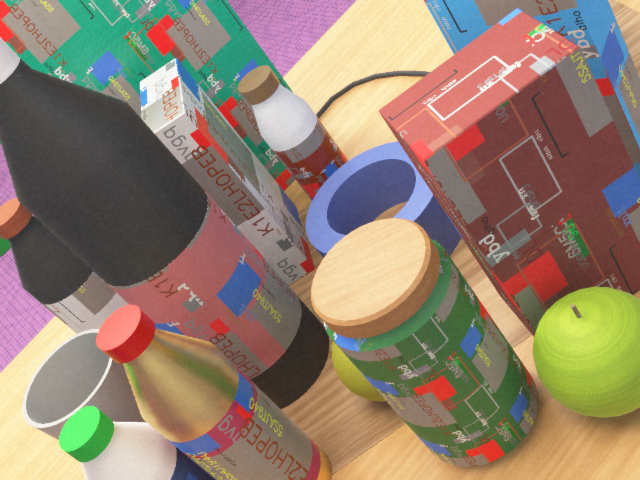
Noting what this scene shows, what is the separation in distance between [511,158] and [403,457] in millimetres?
208

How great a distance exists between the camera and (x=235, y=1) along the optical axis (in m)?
3.275

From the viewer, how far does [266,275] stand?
0.612 m

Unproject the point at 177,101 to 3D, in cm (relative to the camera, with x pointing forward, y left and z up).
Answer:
(64.2, 10.2, 9.9)

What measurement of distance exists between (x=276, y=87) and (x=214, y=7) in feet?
0.342

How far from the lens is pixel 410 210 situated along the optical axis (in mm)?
638

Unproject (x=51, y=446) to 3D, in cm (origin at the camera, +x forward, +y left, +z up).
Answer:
(76.3, 22.8, -17.5)

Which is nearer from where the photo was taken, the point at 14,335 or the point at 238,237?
the point at 238,237

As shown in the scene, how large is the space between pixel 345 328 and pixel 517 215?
0.385 feet

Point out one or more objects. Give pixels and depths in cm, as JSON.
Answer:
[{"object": "box", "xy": [225, 168], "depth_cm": 65.8}]

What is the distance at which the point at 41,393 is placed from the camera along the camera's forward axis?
645 millimetres

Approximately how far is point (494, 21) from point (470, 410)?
0.745 ft

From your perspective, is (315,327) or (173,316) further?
(315,327)

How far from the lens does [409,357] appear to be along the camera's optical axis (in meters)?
0.455

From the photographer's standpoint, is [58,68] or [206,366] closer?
[206,366]

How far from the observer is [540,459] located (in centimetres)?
51.1

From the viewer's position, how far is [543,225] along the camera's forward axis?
19.60 inches

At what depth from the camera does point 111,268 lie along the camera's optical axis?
0.551m
